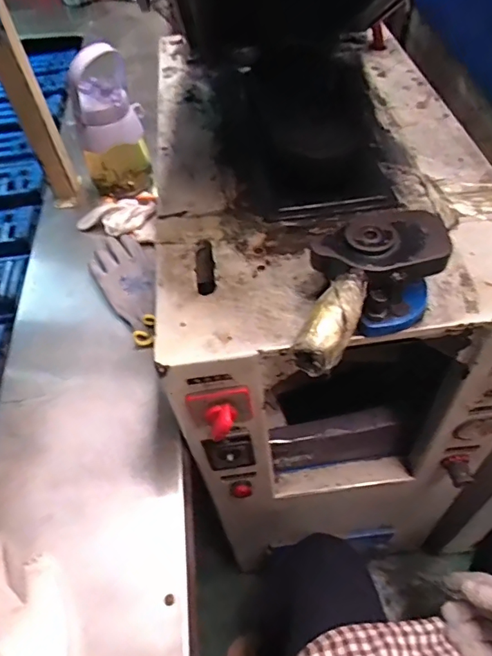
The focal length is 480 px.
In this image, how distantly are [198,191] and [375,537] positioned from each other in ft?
2.443

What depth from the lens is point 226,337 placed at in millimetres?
441

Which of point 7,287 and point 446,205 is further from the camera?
point 7,287

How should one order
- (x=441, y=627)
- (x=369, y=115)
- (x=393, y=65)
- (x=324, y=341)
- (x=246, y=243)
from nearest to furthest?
(x=324, y=341), (x=246, y=243), (x=441, y=627), (x=369, y=115), (x=393, y=65)

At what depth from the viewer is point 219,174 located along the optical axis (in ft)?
1.982

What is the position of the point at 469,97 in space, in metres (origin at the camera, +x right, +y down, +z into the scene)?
(0.345, -0.356, 0.743)

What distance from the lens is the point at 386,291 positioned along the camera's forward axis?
0.402m

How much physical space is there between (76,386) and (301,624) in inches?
20.53

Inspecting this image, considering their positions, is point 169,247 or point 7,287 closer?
point 169,247

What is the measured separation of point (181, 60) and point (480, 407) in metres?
0.726

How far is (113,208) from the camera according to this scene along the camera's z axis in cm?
79.3

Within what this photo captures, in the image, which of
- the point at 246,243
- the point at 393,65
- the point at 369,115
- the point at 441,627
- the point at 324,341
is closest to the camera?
the point at 324,341

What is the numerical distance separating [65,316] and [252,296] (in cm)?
35.5

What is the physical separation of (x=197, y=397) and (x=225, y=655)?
2.462ft

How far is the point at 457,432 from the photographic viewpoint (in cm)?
61.0

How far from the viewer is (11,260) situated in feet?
2.658

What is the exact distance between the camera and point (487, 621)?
582mm

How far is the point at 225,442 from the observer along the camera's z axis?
1.825 ft

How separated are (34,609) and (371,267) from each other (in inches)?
16.67

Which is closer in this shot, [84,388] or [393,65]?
[84,388]

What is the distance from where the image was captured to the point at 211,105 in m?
0.714

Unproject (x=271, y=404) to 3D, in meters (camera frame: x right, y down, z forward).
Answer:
(0.042, 0.126, 0.790)

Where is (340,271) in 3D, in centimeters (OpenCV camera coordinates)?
(7.8, -4.7, 39.9)
